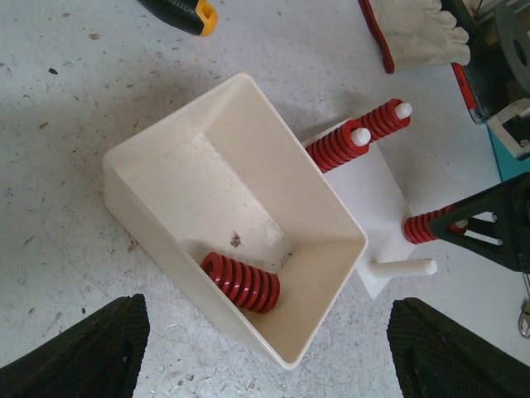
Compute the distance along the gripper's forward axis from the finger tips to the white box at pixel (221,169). 17.0cm or so.
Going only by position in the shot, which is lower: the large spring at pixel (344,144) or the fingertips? The fingertips are lower in the shot.
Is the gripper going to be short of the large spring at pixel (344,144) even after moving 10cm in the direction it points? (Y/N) Y
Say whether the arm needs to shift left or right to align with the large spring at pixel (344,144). Right!
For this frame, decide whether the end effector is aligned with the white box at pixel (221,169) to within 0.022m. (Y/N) N
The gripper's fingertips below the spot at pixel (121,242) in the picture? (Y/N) Y.
